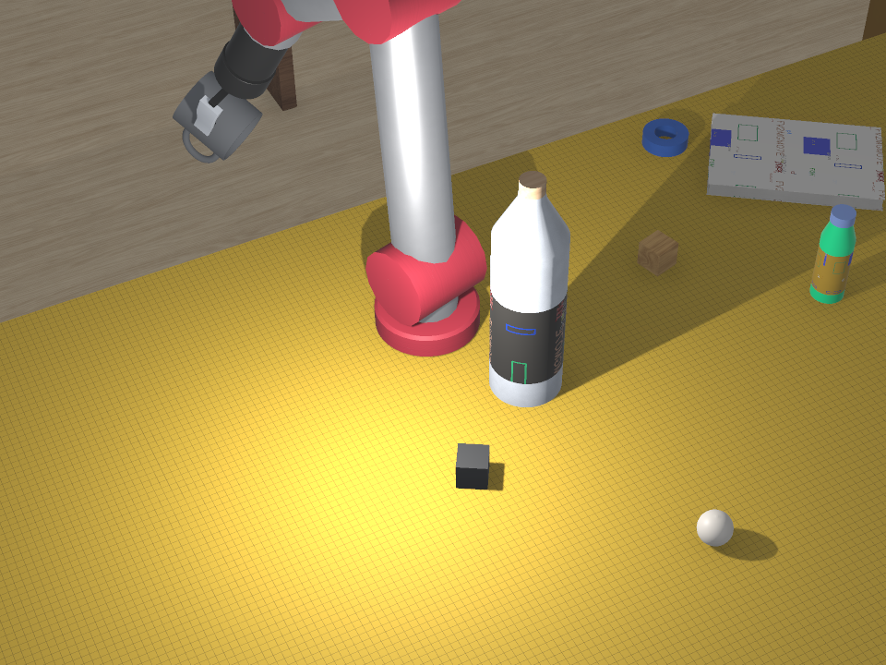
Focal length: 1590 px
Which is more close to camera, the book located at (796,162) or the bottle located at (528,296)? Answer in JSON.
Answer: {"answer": "bottle"}
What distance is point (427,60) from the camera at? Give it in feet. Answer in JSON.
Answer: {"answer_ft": 5.6}
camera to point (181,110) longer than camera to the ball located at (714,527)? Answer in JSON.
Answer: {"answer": true}
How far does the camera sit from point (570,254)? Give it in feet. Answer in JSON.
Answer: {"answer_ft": 6.8}
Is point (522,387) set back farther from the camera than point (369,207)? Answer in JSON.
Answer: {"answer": false}
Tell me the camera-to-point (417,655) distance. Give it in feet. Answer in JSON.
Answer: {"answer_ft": 5.4}
